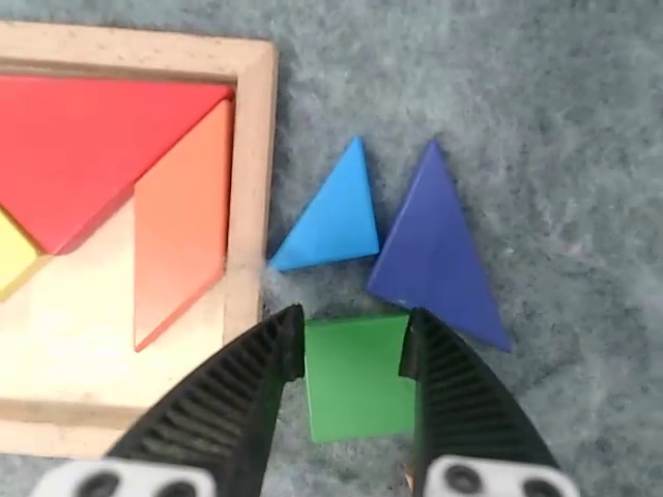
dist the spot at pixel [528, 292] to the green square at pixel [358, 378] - 6cm.
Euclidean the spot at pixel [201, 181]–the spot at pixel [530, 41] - 10cm.
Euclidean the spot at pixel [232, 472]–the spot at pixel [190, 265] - 7cm.
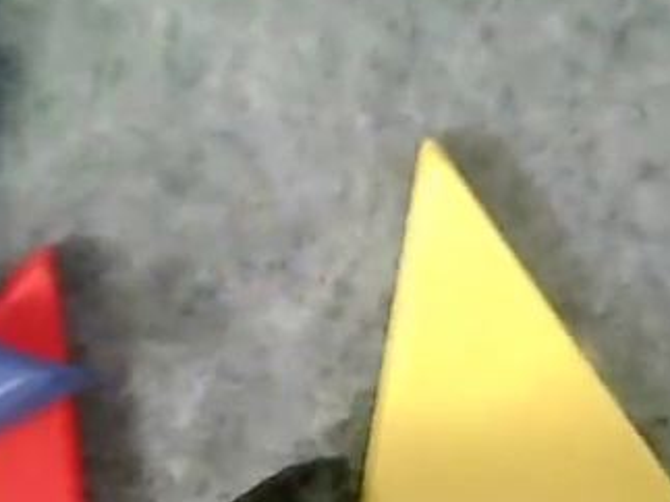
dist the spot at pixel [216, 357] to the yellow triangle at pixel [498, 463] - 3cm.
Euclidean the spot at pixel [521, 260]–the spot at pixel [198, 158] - 3cm.
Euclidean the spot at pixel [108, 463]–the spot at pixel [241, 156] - 4cm.
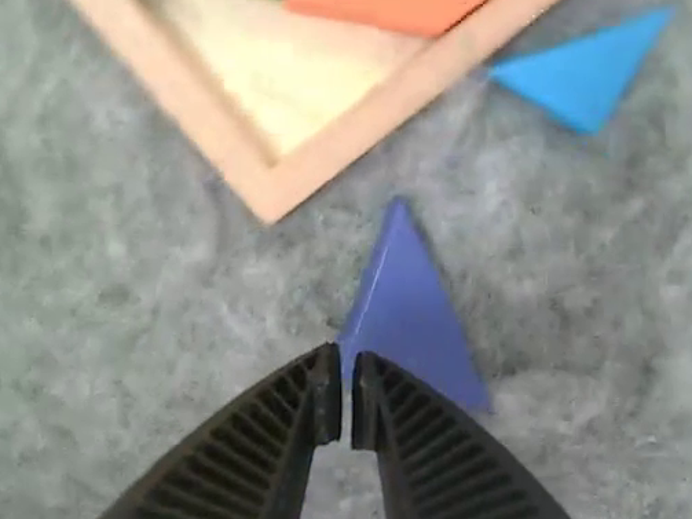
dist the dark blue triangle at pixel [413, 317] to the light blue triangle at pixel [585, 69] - 7cm.
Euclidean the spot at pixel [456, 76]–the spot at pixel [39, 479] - 14cm.
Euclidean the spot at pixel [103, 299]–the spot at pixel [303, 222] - 5cm.
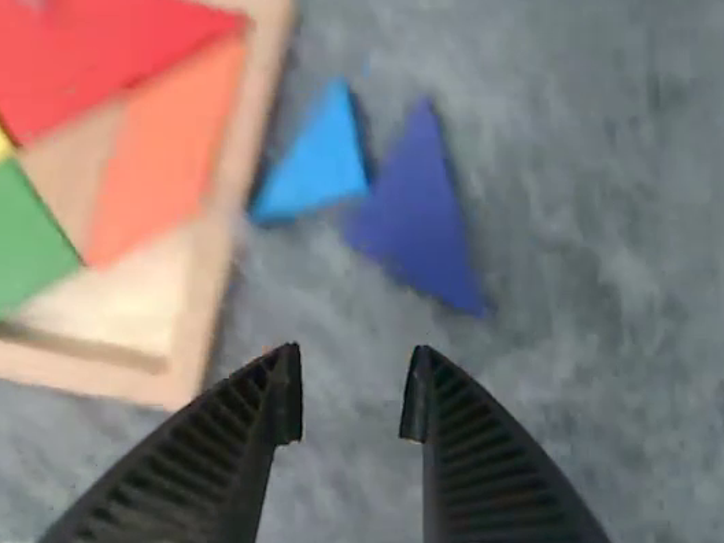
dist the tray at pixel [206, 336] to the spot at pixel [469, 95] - 10cm.
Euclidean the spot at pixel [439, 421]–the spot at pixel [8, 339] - 12cm.
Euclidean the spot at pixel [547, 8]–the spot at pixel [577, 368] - 10cm.
